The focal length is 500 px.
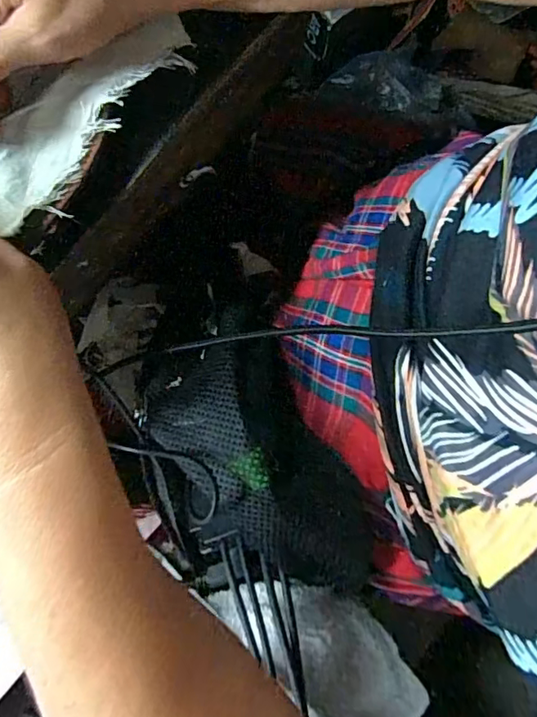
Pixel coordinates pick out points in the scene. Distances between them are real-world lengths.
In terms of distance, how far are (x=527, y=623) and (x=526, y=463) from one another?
5.6 centimetres

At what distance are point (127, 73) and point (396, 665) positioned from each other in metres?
0.400

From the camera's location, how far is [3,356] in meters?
0.174

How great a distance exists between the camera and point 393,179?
0.370 meters

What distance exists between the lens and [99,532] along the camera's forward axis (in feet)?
0.616

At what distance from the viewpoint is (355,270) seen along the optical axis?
345 millimetres

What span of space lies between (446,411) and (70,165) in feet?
0.733

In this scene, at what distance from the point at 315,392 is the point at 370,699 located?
175 millimetres

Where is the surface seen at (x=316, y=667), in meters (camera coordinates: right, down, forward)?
(0.026, 0.169, 0.368)

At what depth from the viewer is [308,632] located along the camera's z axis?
0.381 meters

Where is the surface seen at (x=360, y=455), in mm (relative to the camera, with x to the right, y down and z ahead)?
(57, 50, 356)

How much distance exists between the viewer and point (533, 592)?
226 mm

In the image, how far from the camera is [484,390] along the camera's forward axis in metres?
0.252

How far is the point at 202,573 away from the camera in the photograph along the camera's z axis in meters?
0.374

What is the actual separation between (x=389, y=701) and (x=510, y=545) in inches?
7.75

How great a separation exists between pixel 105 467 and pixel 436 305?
194 millimetres

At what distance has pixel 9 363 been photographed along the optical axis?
0.572 ft

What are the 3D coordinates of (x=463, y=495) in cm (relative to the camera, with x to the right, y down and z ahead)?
(8.2, 5.0, 24.7)
